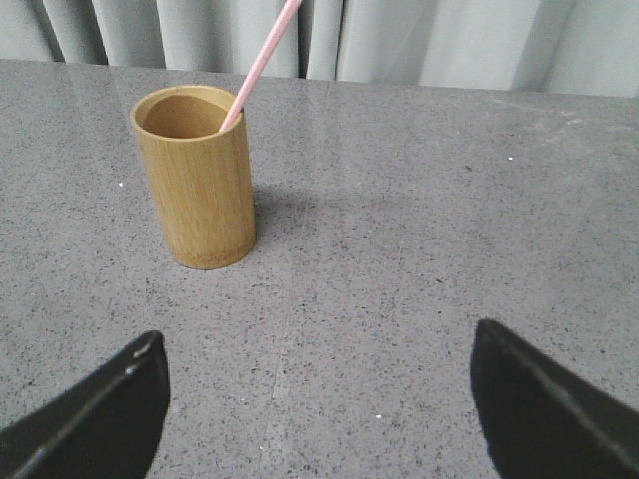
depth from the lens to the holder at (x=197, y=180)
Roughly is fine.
35 cm or so.
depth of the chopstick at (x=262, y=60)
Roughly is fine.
33 cm or so.
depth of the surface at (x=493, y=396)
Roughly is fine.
10 cm or so.
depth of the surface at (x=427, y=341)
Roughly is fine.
37 cm or so.
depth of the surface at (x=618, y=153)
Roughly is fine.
56 cm or so.
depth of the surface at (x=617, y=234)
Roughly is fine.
46 cm or so.
